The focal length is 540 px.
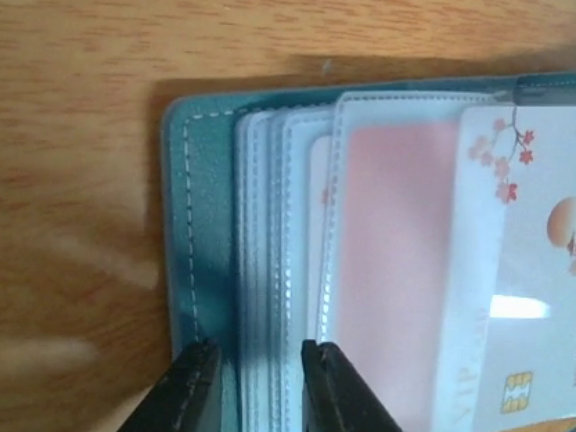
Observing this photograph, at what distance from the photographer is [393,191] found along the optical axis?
4.32 inches

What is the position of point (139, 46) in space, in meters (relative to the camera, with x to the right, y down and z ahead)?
(-0.023, -0.027, 0.082)

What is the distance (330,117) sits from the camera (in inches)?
3.79

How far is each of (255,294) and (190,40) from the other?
0.046m

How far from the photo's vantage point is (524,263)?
0.137 metres

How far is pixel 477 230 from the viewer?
5.02 inches

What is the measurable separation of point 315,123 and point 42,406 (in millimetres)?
65

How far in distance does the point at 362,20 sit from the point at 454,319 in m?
0.072

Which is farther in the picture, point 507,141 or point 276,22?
point 507,141

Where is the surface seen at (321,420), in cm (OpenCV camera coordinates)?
(0.4, 2.7, 7.5)

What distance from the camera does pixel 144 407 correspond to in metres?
0.070

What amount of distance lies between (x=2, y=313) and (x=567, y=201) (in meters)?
0.128

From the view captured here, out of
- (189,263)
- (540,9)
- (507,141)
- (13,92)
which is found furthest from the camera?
(540,9)

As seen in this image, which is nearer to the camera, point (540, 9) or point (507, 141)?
point (507, 141)

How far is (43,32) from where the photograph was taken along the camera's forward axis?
7.3cm

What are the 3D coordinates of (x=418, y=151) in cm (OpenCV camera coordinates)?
(2.7, -1.3, 11.2)

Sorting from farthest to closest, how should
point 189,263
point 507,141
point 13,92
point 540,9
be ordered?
point 540,9, point 507,141, point 189,263, point 13,92

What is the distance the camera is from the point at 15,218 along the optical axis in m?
0.077

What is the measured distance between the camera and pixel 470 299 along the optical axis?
13.2cm

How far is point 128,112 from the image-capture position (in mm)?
84

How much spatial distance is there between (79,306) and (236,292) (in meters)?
0.027

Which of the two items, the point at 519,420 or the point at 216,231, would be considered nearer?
the point at 216,231
